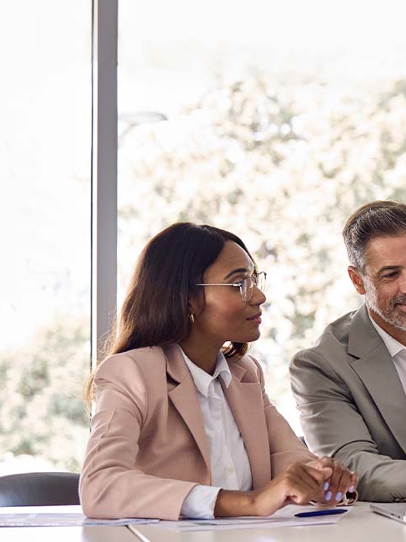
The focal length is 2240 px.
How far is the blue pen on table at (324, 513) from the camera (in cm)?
448.2
